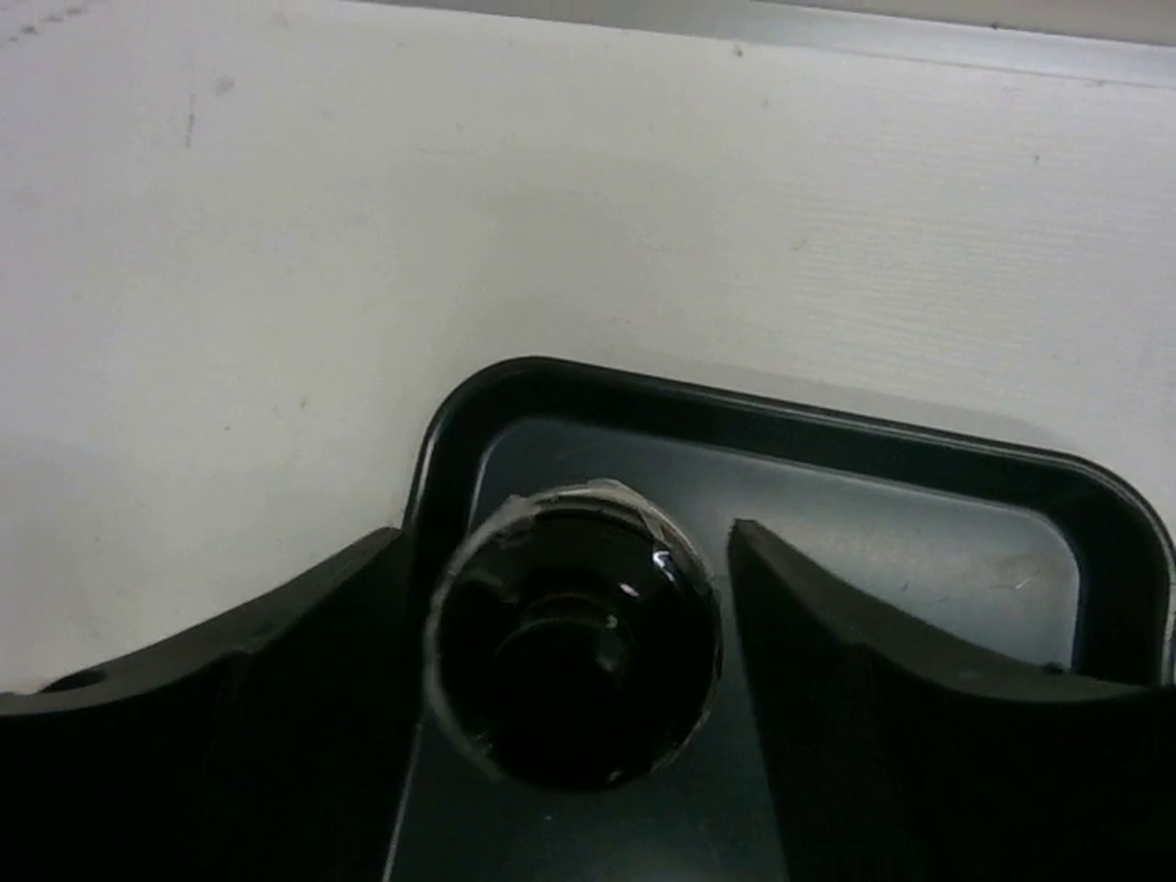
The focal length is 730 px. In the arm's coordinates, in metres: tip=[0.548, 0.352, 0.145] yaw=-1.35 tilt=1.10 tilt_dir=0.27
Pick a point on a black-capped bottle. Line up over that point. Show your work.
Black-capped bottle: pixel (574, 633)
Where the gripper would land: (567, 541)
Offset right in the picture ~ 0.005 m
Offset up in the picture ~ -0.018 m
Picture right, in the arm's axes = (cos(yaw), sin(yaw)) = (cos(-1.35), sin(-1.35)) = (0.219, -0.976)
Picture up, in the arm's axes = (-sin(yaw), cos(yaw)) = (0.976, 0.219)
Move = offset right * picture right + offset up * picture up = 0.005 * (0.219, -0.976) + (-0.018) * (0.976, 0.219) = (-0.016, -0.009) m
Target = tip + move = (0.548, 0.352) + (-0.016, -0.009) = (0.532, 0.343) m
Distance to move = sqrt((-0.016)**2 + (-0.009)**2) = 0.018 m
Lined up before moving (within 0.02 m)? 0.018 < 0.02, so yes
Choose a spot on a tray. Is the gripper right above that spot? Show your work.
Tray: pixel (1026, 552)
Where the gripper would land: (567, 541)
Offset right in the picture ~ 0.140 m
Offset up in the picture ~ 0.002 m
Picture right, in the arm's axes = (cos(yaw), sin(yaw)) = (cos(-1.35), sin(-1.35)) = (0.219, -0.976)
Picture up, in the arm's axes = (-sin(yaw), cos(yaw)) = (0.976, 0.219)
Move = offset right * picture right + offset up * picture up = 0.140 * (0.219, -0.976) + 0.002 * (0.976, 0.219) = (0.033, -0.136) m
Target = tip + move = (0.548, 0.352) + (0.033, -0.136) = (0.581, 0.216) m
Distance to move = sqrt(0.033**2 + (-0.136)**2) = 0.140 m
Lined up (within 0.02 m)? 0.140 >= 0.02, so no
